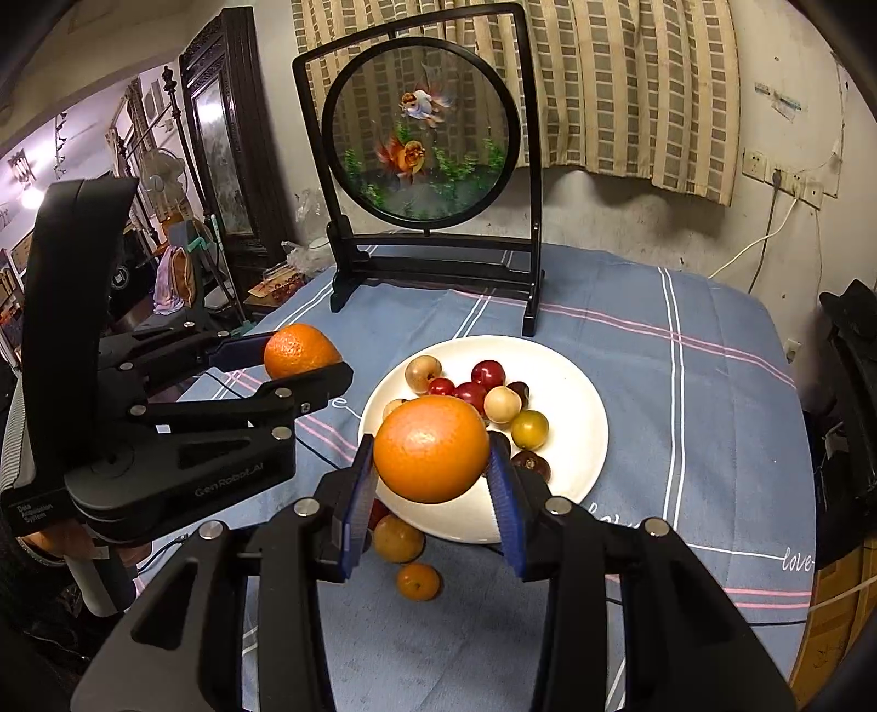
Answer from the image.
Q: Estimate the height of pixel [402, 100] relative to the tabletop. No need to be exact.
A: 13 inches
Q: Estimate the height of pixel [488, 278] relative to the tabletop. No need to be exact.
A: 1 inch
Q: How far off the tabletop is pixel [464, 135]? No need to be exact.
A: 10 inches
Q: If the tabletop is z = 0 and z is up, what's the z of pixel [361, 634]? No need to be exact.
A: 0 inches
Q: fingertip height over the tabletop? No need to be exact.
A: 8 inches
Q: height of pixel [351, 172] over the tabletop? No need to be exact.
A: 9 inches
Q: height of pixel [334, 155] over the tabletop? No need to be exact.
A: 10 inches
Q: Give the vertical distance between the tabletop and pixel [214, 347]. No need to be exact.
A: 9 inches
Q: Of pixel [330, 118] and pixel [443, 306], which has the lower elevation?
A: Pixel [443, 306]
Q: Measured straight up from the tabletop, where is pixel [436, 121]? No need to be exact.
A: 11 inches
